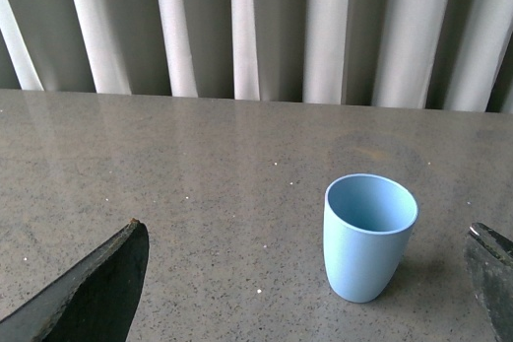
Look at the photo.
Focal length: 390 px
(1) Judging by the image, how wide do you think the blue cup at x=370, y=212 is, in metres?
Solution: 0.069 metres.
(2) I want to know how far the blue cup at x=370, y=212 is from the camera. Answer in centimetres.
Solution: 37.8 centimetres.
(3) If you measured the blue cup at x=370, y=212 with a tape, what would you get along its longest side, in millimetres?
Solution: 118 millimetres.
